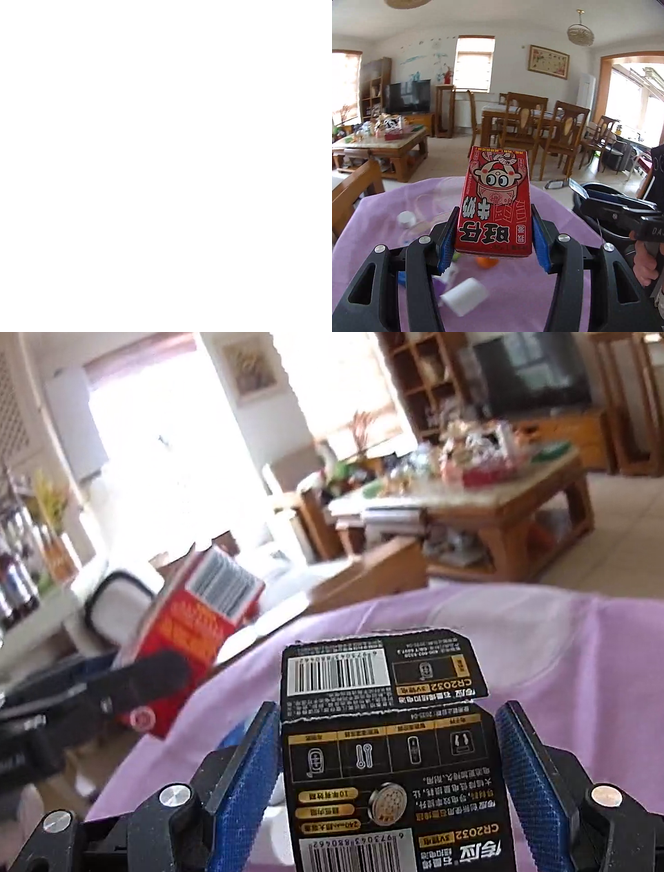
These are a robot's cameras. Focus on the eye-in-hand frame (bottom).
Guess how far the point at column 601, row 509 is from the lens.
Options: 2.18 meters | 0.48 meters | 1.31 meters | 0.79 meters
2.18 meters
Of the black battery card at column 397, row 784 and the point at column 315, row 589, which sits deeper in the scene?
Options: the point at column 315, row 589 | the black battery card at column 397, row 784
the point at column 315, row 589
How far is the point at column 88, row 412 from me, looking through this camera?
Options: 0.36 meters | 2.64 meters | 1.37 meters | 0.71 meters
2.64 meters
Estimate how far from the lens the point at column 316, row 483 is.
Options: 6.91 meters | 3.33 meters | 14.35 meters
3.33 meters
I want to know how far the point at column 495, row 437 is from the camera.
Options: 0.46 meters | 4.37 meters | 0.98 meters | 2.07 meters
2.07 meters
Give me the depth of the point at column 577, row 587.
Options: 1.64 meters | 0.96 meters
1.64 meters
